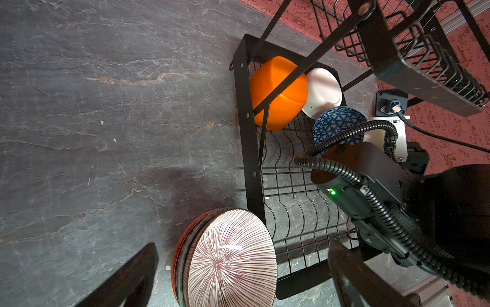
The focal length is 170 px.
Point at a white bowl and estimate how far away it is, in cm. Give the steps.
Pixel: (324, 86)
Endpoints: (320, 115), (326, 69)
Span in the image = √((326 − 320)² + (115 − 69)²) = 46 px
True span ≈ 10.3 cm
Depth = focal length × true span / span in the image = 170 × 10.3 / 46 = 38.1 cm
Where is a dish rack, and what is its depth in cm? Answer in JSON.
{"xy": [279, 189], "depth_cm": 34.4}
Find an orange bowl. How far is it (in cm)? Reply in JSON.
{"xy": [286, 106], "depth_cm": 29.0}
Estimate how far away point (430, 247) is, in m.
0.15
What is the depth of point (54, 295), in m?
0.18
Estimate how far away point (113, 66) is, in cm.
26.9
